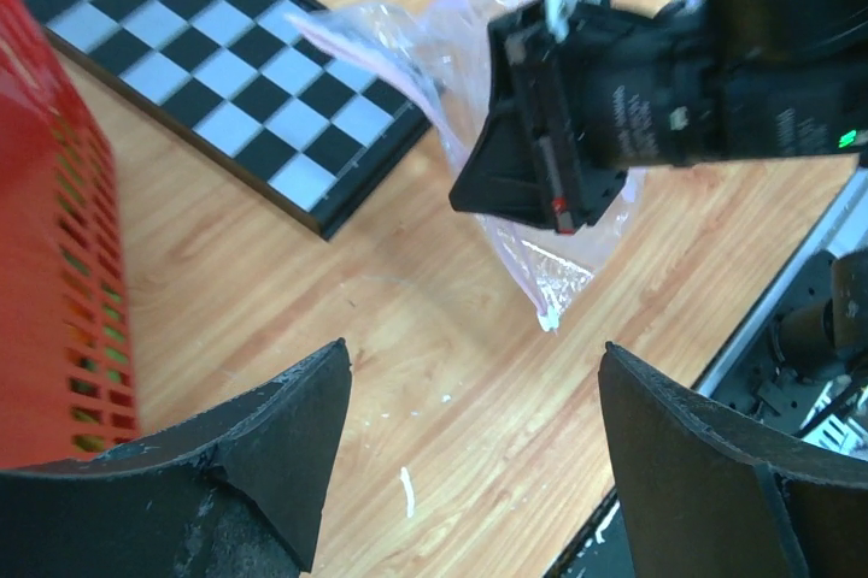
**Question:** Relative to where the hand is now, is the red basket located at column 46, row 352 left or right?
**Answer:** Confirmed: left.

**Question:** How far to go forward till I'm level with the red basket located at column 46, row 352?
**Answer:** Roughly 2.0in.

